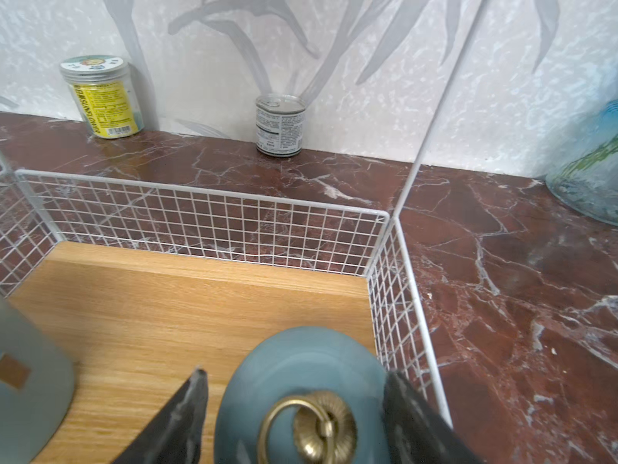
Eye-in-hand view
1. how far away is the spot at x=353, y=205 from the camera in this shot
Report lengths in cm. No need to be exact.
34 centimetres.
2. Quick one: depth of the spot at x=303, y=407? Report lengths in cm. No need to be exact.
9 centimetres.
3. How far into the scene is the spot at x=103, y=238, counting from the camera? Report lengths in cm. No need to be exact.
25 centimetres.
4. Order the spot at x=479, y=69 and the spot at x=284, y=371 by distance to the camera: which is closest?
The spot at x=284, y=371.
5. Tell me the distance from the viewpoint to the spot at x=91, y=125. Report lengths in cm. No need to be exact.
37 centimetres.
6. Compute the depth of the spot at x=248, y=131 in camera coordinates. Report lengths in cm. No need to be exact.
44 centimetres.
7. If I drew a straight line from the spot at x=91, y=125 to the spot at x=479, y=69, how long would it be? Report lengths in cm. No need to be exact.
57 centimetres.
